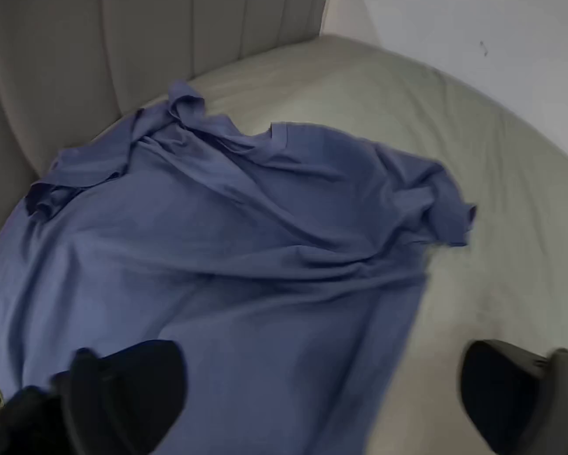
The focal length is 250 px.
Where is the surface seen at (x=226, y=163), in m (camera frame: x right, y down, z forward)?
(-0.054, -0.058, 0.222)

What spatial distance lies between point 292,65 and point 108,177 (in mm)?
394

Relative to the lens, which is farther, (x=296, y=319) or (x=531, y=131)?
(x=531, y=131)

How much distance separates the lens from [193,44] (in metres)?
0.349

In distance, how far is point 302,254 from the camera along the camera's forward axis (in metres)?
0.177

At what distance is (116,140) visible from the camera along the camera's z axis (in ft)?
0.802

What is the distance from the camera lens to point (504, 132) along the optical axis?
40.5 cm

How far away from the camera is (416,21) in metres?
0.578

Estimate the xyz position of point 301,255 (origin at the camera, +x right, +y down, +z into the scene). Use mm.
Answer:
(13, 20, 177)

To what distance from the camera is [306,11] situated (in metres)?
0.566

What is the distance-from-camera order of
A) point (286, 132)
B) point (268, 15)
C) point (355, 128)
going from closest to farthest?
1. point (286, 132)
2. point (355, 128)
3. point (268, 15)

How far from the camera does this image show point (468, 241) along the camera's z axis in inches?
8.02

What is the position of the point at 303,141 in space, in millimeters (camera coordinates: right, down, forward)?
(18, -86, 241)

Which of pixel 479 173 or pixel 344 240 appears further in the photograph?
pixel 479 173

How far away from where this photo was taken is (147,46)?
10.95 inches

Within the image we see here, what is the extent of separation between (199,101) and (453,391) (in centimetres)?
39.4

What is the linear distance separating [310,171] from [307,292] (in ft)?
0.394

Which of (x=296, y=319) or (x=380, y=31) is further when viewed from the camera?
(x=380, y=31)

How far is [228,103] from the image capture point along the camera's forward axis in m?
0.316

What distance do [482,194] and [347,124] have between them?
20.3cm

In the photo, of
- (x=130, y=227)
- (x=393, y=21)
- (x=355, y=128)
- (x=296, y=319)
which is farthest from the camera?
(x=393, y=21)

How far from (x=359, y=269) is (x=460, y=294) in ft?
0.315

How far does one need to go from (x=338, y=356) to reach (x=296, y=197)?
136 mm
